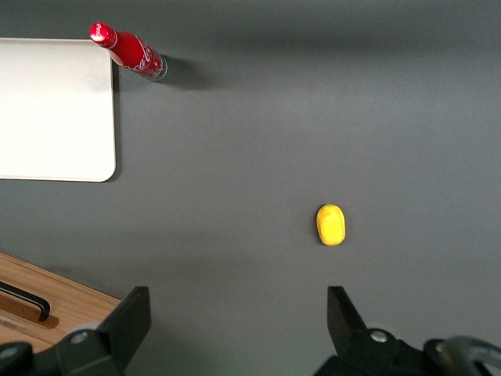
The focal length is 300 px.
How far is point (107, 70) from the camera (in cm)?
57.0
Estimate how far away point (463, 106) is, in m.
0.557
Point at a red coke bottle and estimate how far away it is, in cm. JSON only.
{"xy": [127, 50], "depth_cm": 43.5}
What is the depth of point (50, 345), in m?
0.478
